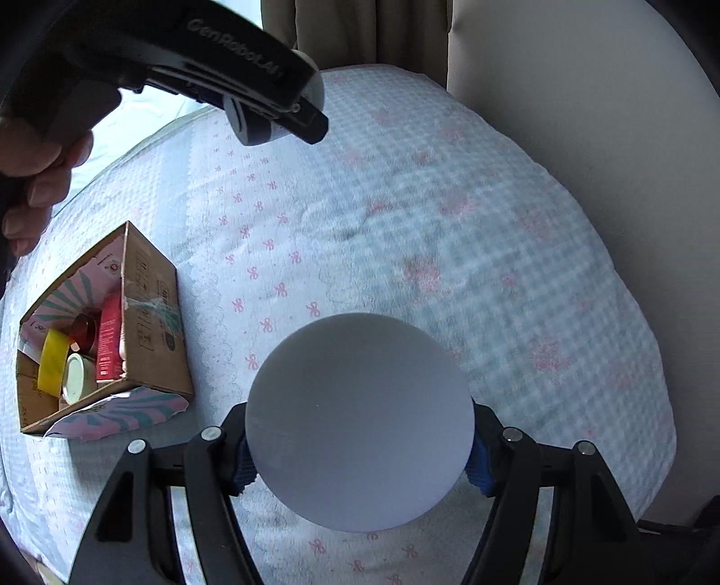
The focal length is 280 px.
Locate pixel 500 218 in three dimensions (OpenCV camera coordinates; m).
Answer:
(0.165, -0.106, 0.283)

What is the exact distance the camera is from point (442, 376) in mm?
75

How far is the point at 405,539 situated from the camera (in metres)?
0.169

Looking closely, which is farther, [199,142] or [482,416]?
[199,142]

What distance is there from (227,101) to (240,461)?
0.173m

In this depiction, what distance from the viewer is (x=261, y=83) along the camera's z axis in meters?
0.080

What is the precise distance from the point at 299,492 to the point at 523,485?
6.2 cm

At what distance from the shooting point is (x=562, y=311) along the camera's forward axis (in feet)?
0.782

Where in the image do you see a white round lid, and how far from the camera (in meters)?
[360, 419], 0.072 meters

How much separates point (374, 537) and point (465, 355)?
182 mm

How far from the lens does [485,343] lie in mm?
233

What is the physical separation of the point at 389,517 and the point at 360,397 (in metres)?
0.038

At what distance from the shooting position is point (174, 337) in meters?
0.234

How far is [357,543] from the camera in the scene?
0.171m

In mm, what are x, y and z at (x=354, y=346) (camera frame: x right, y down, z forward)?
(-2, 11, 79)

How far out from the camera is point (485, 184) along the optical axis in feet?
0.998

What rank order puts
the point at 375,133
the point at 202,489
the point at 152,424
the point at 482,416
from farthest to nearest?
the point at 375,133 > the point at 152,424 > the point at 482,416 > the point at 202,489
